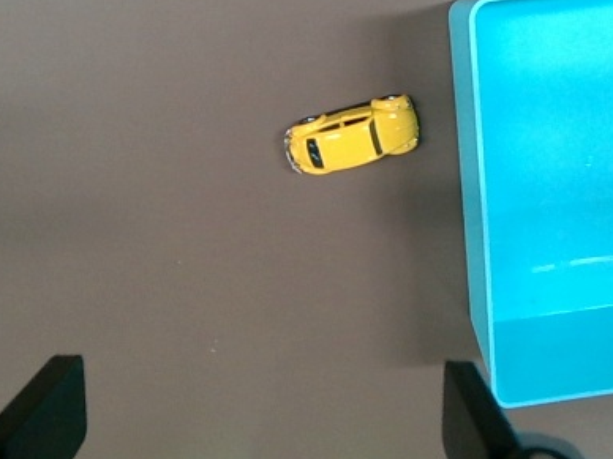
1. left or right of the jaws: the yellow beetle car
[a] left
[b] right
b
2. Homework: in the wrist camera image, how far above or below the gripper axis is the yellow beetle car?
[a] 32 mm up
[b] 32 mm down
a
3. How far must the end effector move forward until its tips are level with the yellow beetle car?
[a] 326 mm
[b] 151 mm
a
